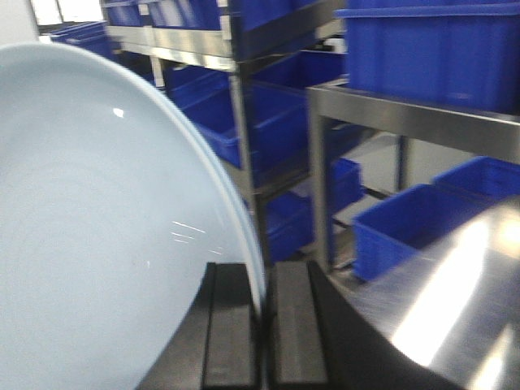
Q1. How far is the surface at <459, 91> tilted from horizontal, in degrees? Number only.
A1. 89

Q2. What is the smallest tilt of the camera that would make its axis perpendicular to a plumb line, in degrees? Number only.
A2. 25

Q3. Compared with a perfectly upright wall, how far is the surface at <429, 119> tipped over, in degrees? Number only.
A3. 2

